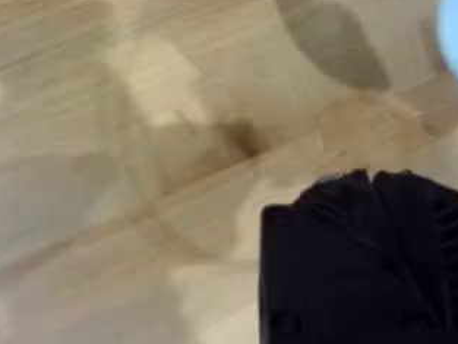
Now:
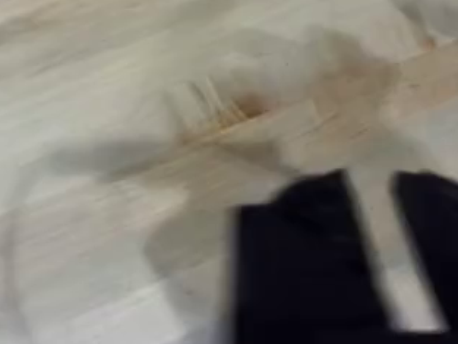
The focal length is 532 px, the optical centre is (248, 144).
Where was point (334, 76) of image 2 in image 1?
[344, 104]
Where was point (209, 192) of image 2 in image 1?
[196, 255]
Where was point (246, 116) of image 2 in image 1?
[245, 155]
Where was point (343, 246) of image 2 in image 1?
on the gripper
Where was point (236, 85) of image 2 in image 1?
[232, 115]
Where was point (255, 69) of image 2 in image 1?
[257, 93]
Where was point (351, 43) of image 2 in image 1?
[366, 62]
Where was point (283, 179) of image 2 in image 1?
hidden
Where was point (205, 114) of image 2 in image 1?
[194, 154]
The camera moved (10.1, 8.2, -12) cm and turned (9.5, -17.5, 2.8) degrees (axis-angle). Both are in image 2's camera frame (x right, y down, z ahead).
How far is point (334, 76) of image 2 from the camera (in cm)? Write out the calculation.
Same point in image 1: (344, 104)
Lens distortion: small
With the camera's turn undone = (344, 104) rotated by (-9.5, 17.5, -2.8) degrees = (528, 184)
Parallax in x = 528 - 334 = 194 px
Pixels from centre = 528 - 248 = 280 px
Depth = (focal length * move right - pixels from centre * move ahead) / parallax = (532 * 10.1 - 280 * (-12)) / 194 = (5373.2 - (-3360)) / 194 = 8733.2 / 194 = 45.0 cm
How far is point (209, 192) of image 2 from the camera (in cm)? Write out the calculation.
Same point in image 1: (196, 255)
Lens distortion: small
With the camera's turn undone = (196, 255) rotated by (-9.5, 17.5, -2.8) degrees = (370, 354)
Parallax in y = 354 - 192 = 162 px
Pixels from centre = 354 - 144 = 210 px
Depth = (focal length * move down - pixels from centre * move ahead) / parallax = (532 * 8.2 - 210 * (-12)) / 162 = (4362.4 - (-2520)) / 162 = 6882.4 / 162 = 42.5 cm
